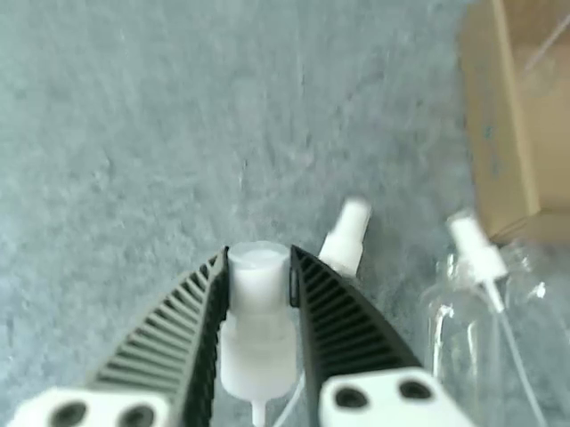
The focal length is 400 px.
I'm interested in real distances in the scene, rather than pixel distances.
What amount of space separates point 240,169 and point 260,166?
0.042 ft

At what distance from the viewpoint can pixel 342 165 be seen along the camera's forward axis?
0.820ft

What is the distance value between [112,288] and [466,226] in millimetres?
203

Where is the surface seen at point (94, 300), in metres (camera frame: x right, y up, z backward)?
(-0.107, -0.047, -0.227)

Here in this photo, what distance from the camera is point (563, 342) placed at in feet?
0.71

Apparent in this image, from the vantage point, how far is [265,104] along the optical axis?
0.870 feet

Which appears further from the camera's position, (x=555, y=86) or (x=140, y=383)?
(x=555, y=86)

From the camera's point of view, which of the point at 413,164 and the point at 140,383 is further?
the point at 413,164

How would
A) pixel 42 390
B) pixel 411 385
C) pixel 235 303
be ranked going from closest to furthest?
pixel 411 385 → pixel 235 303 → pixel 42 390

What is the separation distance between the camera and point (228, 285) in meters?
0.13

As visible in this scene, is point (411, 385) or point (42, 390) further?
point (42, 390)

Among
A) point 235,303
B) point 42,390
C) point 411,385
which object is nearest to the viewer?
point 411,385

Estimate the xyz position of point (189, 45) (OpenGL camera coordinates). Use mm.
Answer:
(-67, 121, -284)

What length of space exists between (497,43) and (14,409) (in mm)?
326

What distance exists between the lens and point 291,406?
208 mm

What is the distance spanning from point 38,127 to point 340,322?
9.97 inches

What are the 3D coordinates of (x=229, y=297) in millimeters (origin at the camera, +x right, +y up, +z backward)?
(-18, -26, -131)

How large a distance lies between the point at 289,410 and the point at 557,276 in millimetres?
166

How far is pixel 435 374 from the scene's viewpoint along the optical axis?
0.696 feet

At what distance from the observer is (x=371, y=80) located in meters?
0.27

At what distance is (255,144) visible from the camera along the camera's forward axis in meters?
0.26

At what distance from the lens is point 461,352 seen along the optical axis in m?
0.21

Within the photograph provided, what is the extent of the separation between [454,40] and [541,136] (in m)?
0.09
